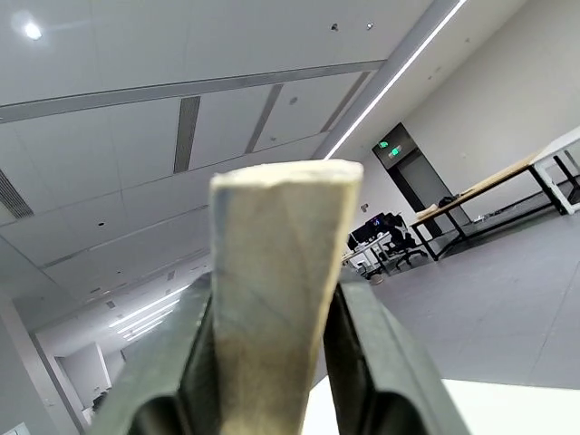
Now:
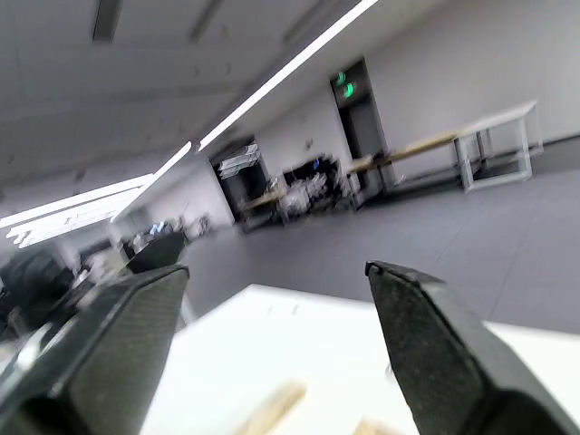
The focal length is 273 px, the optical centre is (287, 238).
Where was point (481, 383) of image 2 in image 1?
on the gripper
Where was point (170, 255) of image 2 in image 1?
hidden
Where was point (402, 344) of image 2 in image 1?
on the gripper
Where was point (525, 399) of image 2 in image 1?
on the gripper
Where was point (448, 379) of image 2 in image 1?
on the gripper
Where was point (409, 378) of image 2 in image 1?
on the gripper
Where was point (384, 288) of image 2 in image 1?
on the gripper
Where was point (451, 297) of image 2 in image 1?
on the gripper
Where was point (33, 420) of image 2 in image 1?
on the gripper
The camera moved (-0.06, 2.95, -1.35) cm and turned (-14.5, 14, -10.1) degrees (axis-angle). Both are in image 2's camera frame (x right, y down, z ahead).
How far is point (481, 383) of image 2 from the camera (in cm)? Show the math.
Match in image 1: it moves with the camera, so can't triangulate
Estimated depth ≈ 5.2 cm
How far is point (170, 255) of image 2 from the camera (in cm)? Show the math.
Match in image 1: hidden, so can't triangulate
Estimated depth ≈ 24.3 cm
